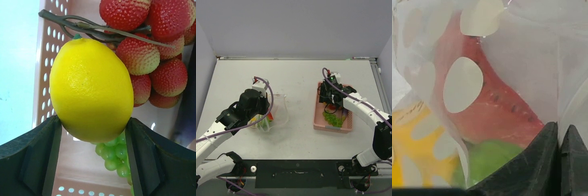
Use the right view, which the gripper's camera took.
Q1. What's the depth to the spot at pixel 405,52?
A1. 356 mm.

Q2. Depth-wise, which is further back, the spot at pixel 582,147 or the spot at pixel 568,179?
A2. The spot at pixel 582,147.

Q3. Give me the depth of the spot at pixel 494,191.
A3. 79 mm.

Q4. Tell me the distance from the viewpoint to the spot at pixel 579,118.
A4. 344 mm.

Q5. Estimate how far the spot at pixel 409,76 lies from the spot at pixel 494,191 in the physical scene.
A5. 284 mm.

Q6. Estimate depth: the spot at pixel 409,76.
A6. 351 mm.

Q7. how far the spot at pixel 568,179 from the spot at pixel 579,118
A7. 269 mm.

